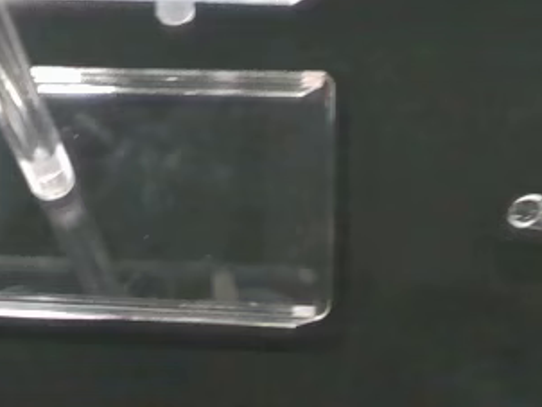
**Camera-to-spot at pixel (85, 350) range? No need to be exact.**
approximately 363 mm

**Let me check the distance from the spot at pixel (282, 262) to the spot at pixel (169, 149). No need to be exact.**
approximately 60 mm

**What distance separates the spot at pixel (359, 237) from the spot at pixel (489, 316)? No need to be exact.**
approximately 49 mm

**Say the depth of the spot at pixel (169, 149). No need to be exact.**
approximately 394 mm

